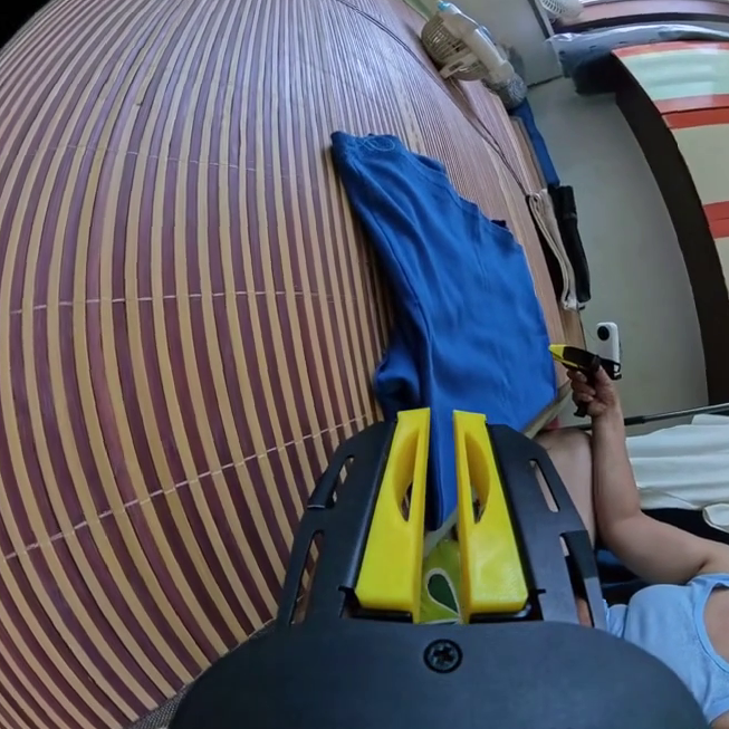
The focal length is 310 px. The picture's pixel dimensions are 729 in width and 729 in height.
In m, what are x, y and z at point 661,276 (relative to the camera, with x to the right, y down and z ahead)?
(1.833, -0.673, 1.389)

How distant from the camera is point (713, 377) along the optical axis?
1.129m

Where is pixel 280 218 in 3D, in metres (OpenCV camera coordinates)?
(-0.064, -0.107, 0.221)

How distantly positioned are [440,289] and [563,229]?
1.114 meters

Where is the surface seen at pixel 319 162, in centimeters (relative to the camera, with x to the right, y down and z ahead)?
(-4.7, -18.0, 25.7)

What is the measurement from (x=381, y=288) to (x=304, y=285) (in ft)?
0.299

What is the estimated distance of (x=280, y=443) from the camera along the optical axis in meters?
0.193

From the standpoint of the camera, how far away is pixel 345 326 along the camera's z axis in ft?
0.831

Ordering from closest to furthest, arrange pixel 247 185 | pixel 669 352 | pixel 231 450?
pixel 231 450 → pixel 247 185 → pixel 669 352

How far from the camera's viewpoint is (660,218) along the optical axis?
51.71 inches

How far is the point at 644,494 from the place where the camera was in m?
0.776

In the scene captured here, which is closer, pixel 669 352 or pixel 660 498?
pixel 660 498

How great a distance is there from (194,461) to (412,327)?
0.197 metres

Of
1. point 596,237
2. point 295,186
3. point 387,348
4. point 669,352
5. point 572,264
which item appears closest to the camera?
point 295,186

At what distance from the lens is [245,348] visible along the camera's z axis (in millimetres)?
189

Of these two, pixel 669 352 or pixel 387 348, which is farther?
pixel 669 352

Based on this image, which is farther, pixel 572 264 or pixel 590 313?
pixel 590 313

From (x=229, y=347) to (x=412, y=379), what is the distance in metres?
0.145

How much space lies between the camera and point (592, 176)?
162.2 centimetres

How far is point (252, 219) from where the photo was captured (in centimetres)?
20.4

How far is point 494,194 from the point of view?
28.04 inches

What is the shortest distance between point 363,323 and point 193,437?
6.38 inches

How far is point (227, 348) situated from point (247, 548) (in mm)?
115
